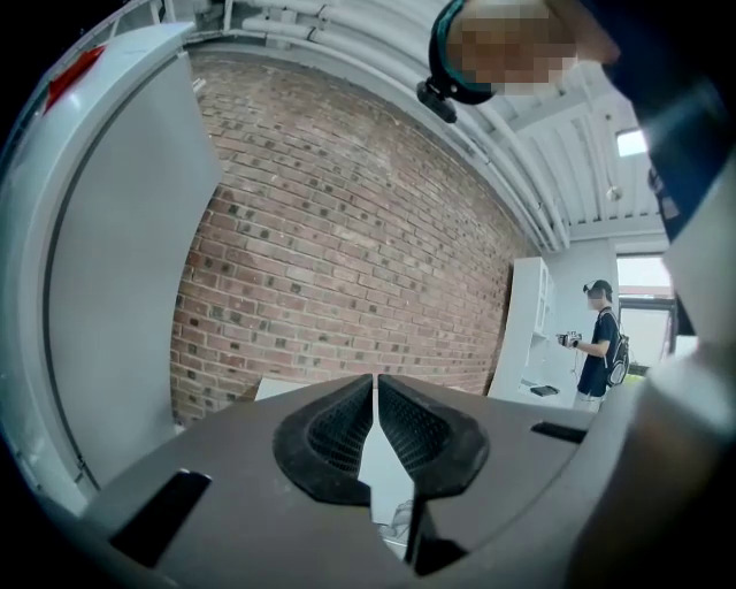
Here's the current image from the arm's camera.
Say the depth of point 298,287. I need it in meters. Approximately 0.663 meters.
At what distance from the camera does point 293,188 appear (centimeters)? Its depth is about 63.2 centimeters.
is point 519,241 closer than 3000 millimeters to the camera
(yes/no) Yes
